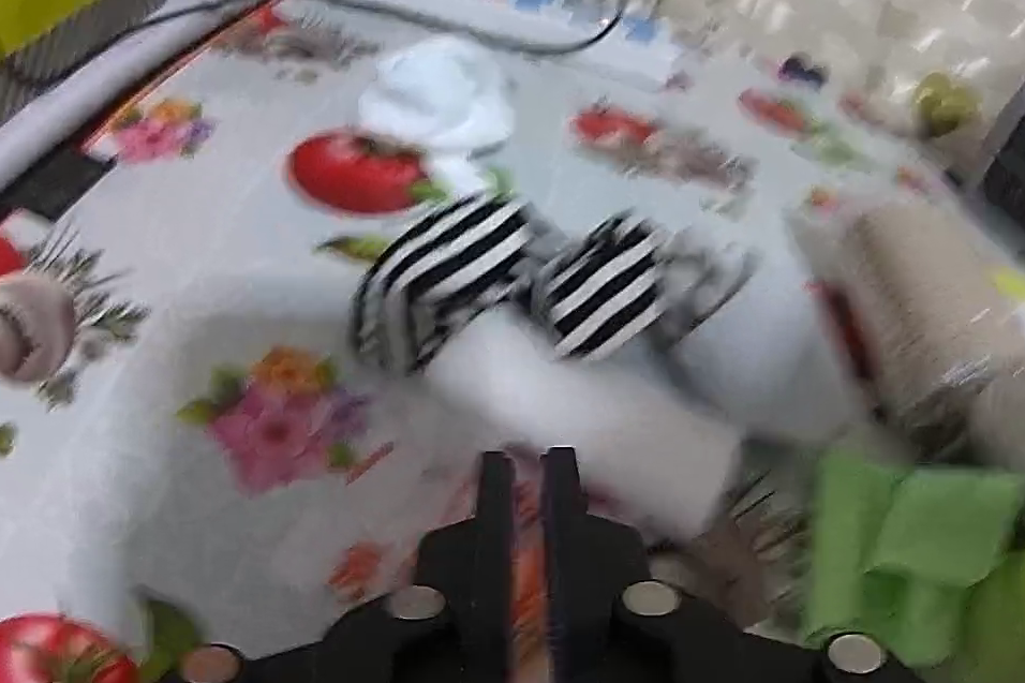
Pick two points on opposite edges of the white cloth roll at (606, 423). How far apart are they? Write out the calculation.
True size: about 9.7 cm
Opposite edges: (459, 332), (722, 496)
Apparent size = sqrt((722 - 459)^2 + (496 - 332)^2) = 310 px
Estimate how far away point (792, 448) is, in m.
0.234
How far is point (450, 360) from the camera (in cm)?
21.2
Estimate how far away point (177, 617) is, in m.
0.140
